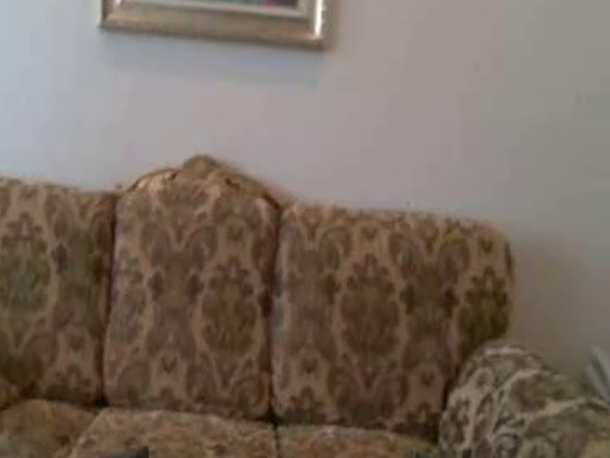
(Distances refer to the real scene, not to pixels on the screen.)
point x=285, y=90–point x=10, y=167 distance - 104 centimetres
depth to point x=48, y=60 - 190 centimetres
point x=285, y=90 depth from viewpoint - 200 centimetres
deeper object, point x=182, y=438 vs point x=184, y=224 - point x=184, y=224
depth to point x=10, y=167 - 191 centimetres
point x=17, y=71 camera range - 190 centimetres
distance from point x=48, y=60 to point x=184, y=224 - 73 centimetres
